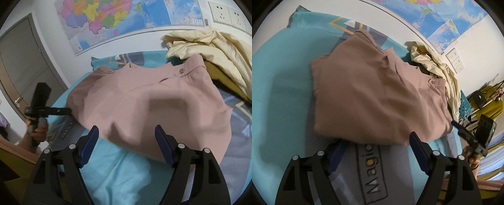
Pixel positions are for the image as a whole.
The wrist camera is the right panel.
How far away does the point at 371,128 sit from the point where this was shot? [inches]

Estimated at 4.4 in.

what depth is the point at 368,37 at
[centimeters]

I'd estimate 17.1 cm.

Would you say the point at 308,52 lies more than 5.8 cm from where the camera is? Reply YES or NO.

YES.

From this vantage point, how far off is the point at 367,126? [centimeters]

The depth is 10.9 cm.

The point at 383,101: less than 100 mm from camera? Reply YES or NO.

NO.

